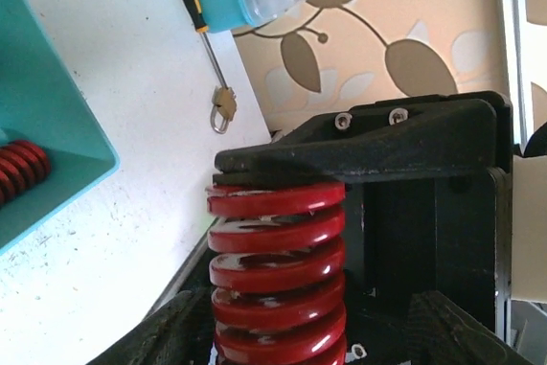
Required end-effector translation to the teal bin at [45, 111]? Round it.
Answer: left: 17 centimetres; up: 1 centimetre; forward: 15 centimetres
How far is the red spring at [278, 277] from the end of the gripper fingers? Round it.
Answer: 3 centimetres
